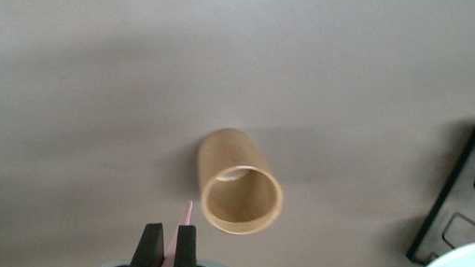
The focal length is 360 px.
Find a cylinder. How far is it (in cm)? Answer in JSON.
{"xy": [240, 190], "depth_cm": 44.9}
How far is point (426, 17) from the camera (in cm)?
44.3
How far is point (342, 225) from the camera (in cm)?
52.3
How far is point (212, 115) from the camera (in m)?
0.472
